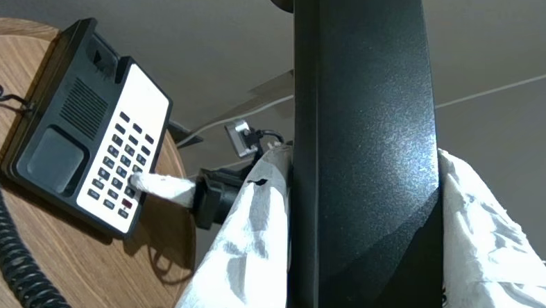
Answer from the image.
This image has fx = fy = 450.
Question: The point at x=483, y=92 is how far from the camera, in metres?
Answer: around 1.016 metres

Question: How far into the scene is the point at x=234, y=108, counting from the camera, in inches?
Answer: around 40.2 inches

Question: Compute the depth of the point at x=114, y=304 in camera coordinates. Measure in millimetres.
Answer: around 524 millimetres

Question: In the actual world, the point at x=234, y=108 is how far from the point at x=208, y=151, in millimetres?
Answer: around 265 millimetres

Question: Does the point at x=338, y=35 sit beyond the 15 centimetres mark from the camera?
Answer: nope

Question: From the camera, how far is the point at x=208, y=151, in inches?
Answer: around 49.3 inches

